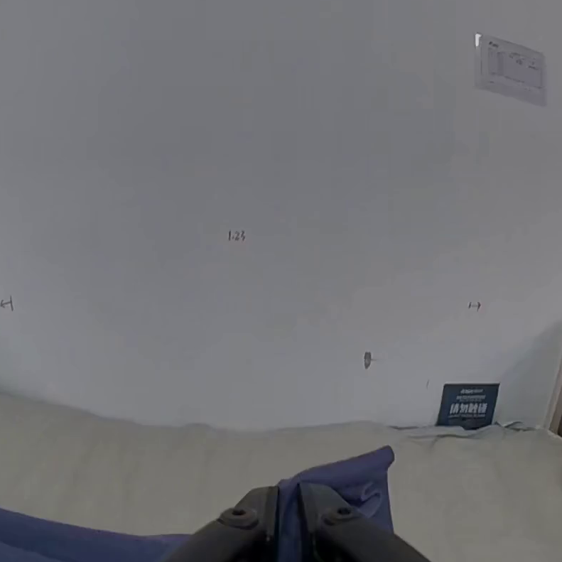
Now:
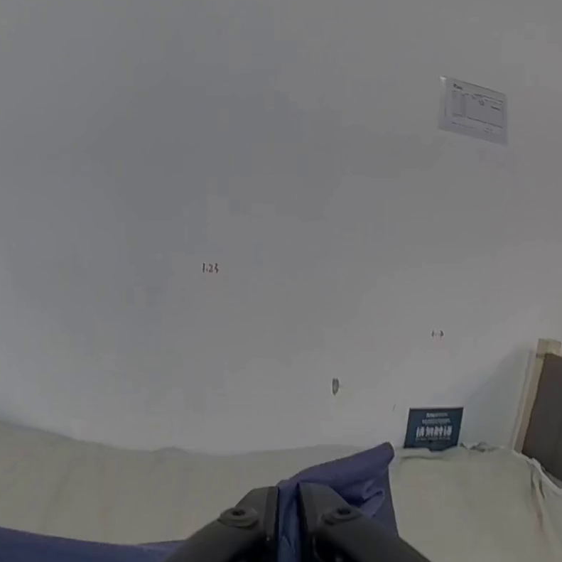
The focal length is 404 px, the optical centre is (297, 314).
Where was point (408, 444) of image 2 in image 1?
[442, 421]
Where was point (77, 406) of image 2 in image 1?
[100, 381]
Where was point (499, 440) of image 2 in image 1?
[536, 419]
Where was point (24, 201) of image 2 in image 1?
[40, 174]
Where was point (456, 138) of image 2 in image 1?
[493, 100]
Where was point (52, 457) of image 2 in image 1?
[74, 435]
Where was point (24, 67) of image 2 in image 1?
[35, 39]
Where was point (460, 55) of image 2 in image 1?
[494, 13]
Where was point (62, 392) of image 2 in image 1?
[84, 368]
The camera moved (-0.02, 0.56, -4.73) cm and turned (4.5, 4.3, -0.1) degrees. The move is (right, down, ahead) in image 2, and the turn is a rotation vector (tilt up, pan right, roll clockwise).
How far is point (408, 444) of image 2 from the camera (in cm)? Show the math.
Match in image 1: (442, 421)
Lens distortion: too large to triangulate
Estimated depth ≈ 109.6 cm
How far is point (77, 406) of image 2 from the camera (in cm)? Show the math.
Match in image 1: (100, 381)
Lens distortion: too large to triangulate
Estimated depth ≈ 96.2 cm
